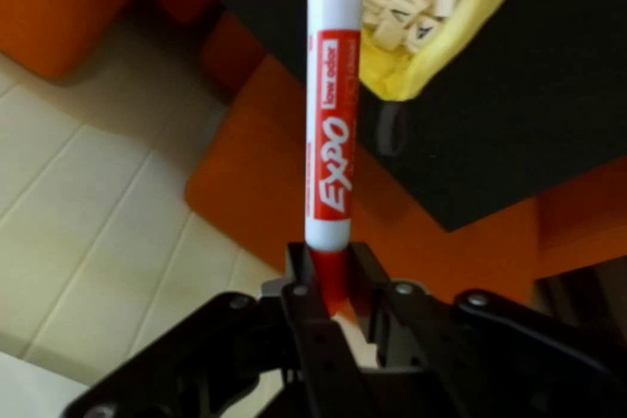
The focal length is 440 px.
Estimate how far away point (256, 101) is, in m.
0.545
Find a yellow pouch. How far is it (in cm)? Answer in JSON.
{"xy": [395, 72], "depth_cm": 29.7}
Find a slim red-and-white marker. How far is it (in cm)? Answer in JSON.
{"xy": [332, 186], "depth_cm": 15.3}
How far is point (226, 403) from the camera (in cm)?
11.6
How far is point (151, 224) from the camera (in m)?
0.504
